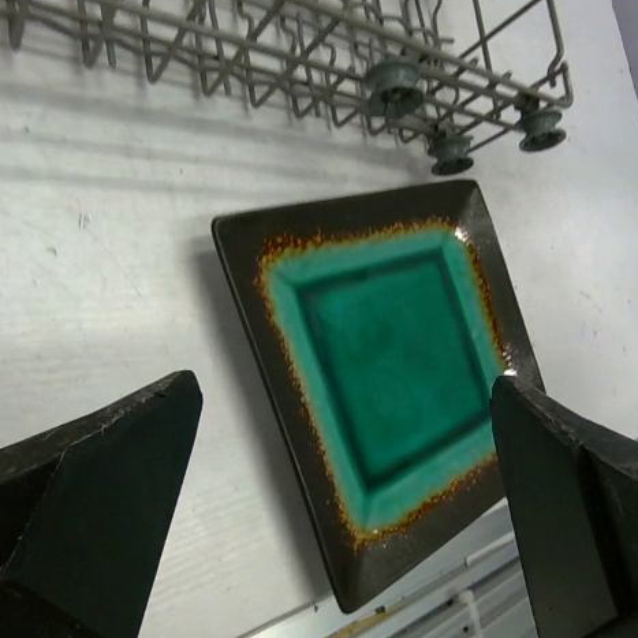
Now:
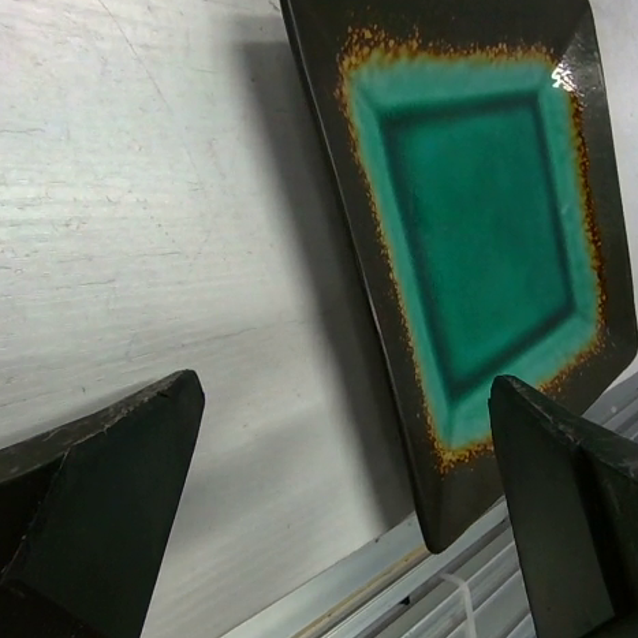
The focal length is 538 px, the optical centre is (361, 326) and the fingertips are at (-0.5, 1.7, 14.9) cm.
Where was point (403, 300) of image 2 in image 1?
[314, 416]
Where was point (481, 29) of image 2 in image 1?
[375, 218]
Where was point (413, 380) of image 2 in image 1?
[323, 475]
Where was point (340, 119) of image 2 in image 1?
[257, 298]
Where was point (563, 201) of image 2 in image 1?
[472, 328]
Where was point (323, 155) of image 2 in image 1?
[242, 323]
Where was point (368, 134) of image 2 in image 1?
[284, 303]
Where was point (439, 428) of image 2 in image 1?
[352, 513]
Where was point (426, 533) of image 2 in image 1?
[337, 597]
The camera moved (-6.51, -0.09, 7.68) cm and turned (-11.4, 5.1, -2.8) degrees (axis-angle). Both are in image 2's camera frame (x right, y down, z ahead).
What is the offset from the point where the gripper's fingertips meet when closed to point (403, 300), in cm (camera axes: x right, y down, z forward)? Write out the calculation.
Match in image 1: (314, 416)
Lens distortion: small
Without the rotation = (314, 416) rotated by (11.4, -5.1, 2.8) degrees = (264, 305)
Parallax in x = 264 - 403 = -139 px
Pixels from centre = 264 - 361 = -97 px
Depth = (focal length × move right - pixels from centre × move ahead) / parallax = (538 × (-6.51) - (-97) × 7.68) / (-139) = (-3502.38 - (-744.96)) / (-139) = -2757.42 / (-139) = 19.8 cm
Right of the camera = (x - centre x) × depth / focal length = (403 - 361) × 19.8 / 538 = 1.5 cm
Down from the camera = (y - centre y) × depth / focal length = (300 - 326) × 19.8 / 538 = -1.0 cm
Offset = (right, down, depth) - fingertips = (1.5, -1.0, 19.8) - (-0.5, 1.7, 14.9) = (2.0, -2.7, 4.9) cm
Would closing now pinch that exact spot? no
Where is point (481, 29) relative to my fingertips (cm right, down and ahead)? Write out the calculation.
Match in image 1: (375, 218)
Lens distortion: small
Without the rotation = (375, 218) rotated by (11.4, -5.1, 2.8) degrees = (335, 100)
Parallax in x = 335 - 481 = -146 px
Pixels from centre = 335 - 361 = -26 px
Depth = (focal length × move right - pixels from centre × move ahead) / parallax = (538 × (-6.51) - (-26) × 7.68) / (-146) = (-3502.38 - (-199.68)) / (-146) = -3302.7 / (-146) = 22.6 cm
Right of the camera = (x - centre x) × depth / focal length = (481 - 361) × 22.6 / 538 = 5.0 cm
Down from the camera = (y - centre y) × depth / focal length = (29 - 326) × 22.6 / 538 = -12.5 cm
Offset = (right, down, depth) - fingertips = (5.0, -12.5, 22.6) - (-0.5, 1.7, 14.9) = (5.5, -14.2, 7.7) cm
Would closing now pinch that exact spot? no
